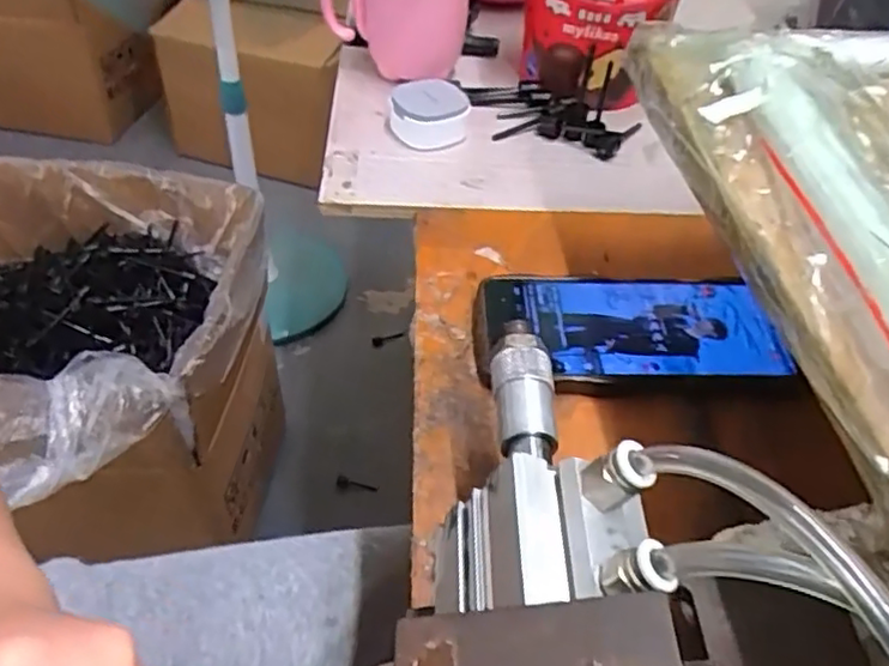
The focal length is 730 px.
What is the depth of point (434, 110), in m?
0.529
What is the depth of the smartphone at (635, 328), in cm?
39.6
